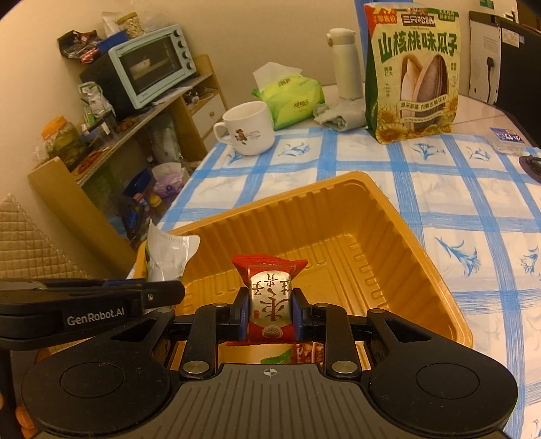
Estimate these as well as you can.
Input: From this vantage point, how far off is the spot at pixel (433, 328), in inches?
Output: Maybe 6.1 in.
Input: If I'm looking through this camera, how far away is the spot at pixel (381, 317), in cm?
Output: Roughly 8.1 cm.
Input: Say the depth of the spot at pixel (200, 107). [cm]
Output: It's about 102.1 cm away.
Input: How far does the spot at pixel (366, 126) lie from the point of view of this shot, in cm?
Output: 43.5 cm, roughly.
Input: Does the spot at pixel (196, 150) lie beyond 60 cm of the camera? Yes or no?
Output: Yes
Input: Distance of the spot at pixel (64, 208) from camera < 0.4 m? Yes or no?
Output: No
